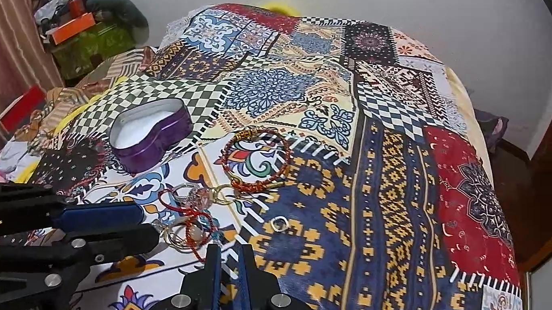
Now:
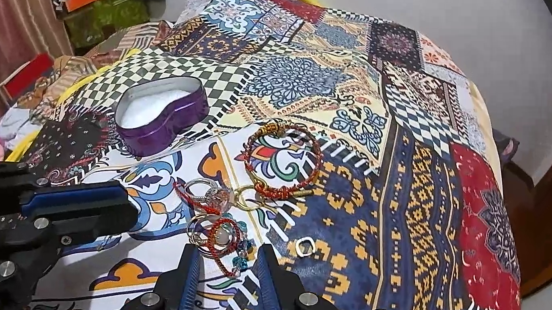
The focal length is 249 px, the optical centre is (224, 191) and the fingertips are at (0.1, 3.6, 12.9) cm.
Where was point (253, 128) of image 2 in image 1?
[229, 136]
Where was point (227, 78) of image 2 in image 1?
[207, 96]
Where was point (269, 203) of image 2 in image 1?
[246, 196]
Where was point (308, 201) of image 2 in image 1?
[280, 190]
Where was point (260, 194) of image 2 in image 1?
[237, 189]
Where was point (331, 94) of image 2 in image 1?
[301, 98]
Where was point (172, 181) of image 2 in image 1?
[161, 187]
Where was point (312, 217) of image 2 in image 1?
[284, 203]
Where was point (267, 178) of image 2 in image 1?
[243, 176]
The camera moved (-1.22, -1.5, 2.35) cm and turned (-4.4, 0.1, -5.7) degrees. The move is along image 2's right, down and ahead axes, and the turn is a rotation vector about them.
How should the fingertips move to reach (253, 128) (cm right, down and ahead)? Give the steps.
In image 1: (229, 136)
Lens distortion: small
Corrected for the turn = (229, 136) rotated by (4.4, -0.1, 5.7) degrees = (235, 116)
Shift in x = 235 - 253 = -18 px
Pixels from centre = 235 - 224 = 11 px
Depth = (focal length · move right - pixels from centre · move ahead) / shift = (249 · (-1.22) - 11 · 2.35) / (-18) = (-303.78 - 25.85) / (-18) = -329.63 / (-18) = 18.3 cm
Right of the camera ≈ 2.2 cm
Down from the camera ≈ -4.8 cm
From the fingertips = (right, down, depth) - fingertips = (2.2, -4.8, 18.3) - (0.1, 3.6, 12.9) = (2.1, -8.4, 5.4) cm
Between the fingers? no
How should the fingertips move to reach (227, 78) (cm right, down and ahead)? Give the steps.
In image 1: (207, 96)
Lens distortion: small
Corrected for the turn = (207, 96) rotated by (4.4, -0.1, 5.7) degrees = (217, 72)
Shift in x = 217 - 227 = -10 px
Pixels from centre = 217 - 224 = -7 px
Depth = (focal length · move right - pixels from centre · move ahead) / shift = (249 · (-1.22) - (-7) · 2.35) / (-10) = (-303.78 - (-16.45)) / (-10) = -287.33 / (-10) = 28.7 cm
Right of the camera ≈ 0.4 cm
Down from the camera ≈ -14.1 cm
From the fingertips = (right, down, depth) - fingertips = (0.4, -14.1, 28.7) - (0.1, 3.6, 12.9) = (0.3, -17.7, 15.8) cm
Between the fingers? no
